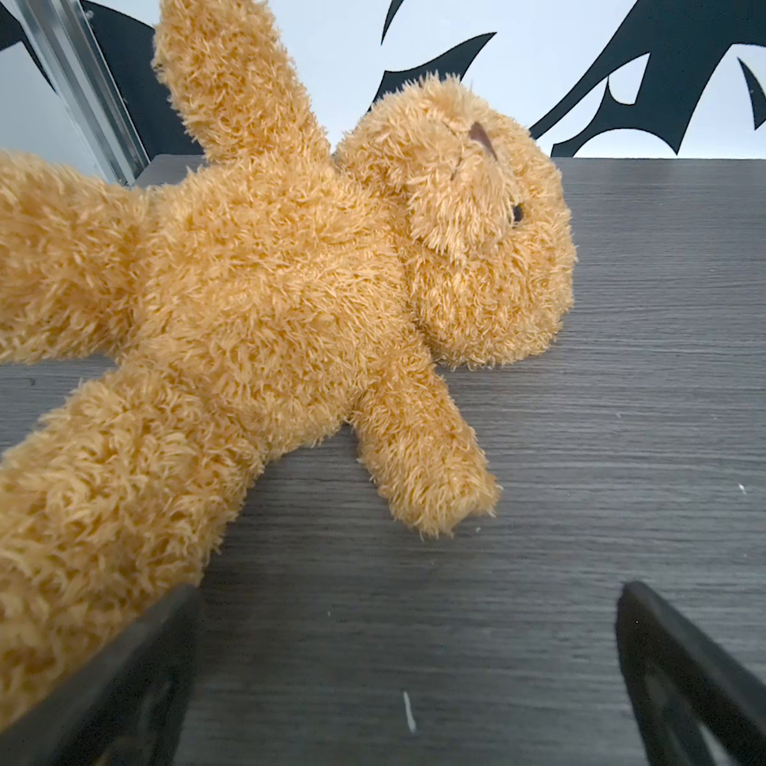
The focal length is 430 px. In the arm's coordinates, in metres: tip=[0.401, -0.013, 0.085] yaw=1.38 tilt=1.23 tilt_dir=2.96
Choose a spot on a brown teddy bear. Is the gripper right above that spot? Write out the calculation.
Brown teddy bear: pixel (272, 299)
Spot straight below the gripper: (405, 683)
Offset right in the picture ≈ -0.046 m
Offset up in the picture ≈ 0.097 m
Picture right, in the arm's axes = (cos(yaw), sin(yaw)) = (cos(1.38), sin(1.38)) = (0.190, 0.982)
Picture up, in the arm's axes = (-sin(yaw), cos(yaw)) = (-0.982, 0.190)
Move = offset right · picture right + offset up · picture up = -0.046 · (0.190, 0.982) + 0.097 · (-0.982, 0.190) = (-0.104, -0.027) m
Goal = tip + move = (0.401, -0.013) + (-0.104, -0.027) = (0.297, -0.040) m
Length of the move = √((-0.104)² + (-0.027)²) = 0.107 m
Lined up (within 0.02 m)? 0.107 ≥ 0.02, so no
